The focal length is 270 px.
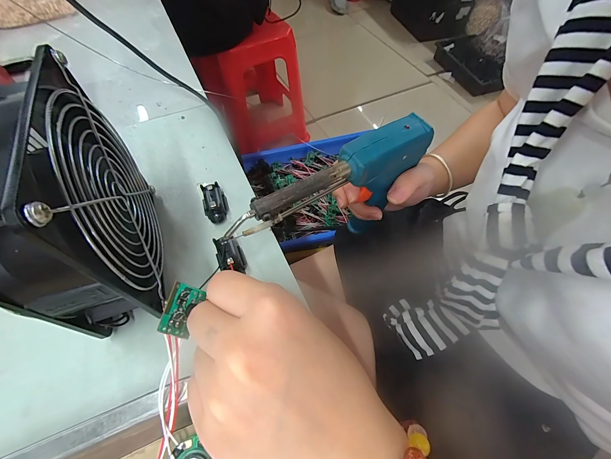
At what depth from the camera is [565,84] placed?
0.17 m

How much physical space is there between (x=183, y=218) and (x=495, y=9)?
96.35 inches

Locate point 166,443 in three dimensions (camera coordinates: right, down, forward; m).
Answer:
(-0.072, 0.110, 0.141)

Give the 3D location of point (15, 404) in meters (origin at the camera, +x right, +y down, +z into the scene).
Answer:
(-0.171, 0.103, 0.162)

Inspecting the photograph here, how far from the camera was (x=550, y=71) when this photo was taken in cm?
17.8

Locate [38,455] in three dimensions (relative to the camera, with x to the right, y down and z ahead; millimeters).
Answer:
(-129, 109, 132)

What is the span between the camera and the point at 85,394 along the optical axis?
6.47 inches

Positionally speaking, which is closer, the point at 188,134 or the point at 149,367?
the point at 149,367

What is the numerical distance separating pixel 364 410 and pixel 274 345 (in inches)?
1.96

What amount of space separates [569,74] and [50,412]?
0.37 m

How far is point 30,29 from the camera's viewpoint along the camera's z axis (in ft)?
1.29

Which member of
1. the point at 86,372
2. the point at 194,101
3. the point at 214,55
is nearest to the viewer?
the point at 86,372

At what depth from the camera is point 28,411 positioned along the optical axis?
160 millimetres

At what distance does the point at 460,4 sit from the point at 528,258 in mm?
2309

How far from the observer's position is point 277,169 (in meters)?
0.63

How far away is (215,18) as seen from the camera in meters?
0.84

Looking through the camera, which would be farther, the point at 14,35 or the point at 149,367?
the point at 14,35

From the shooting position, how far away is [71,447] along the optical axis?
134 millimetres

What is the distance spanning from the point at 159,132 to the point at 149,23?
1.320 ft

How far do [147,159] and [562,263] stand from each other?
1.086 feet

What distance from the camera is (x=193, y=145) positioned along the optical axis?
0.27m

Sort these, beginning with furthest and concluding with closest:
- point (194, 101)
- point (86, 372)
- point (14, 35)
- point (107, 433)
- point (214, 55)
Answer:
1. point (214, 55)
2. point (14, 35)
3. point (194, 101)
4. point (86, 372)
5. point (107, 433)

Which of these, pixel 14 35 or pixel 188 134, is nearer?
pixel 188 134
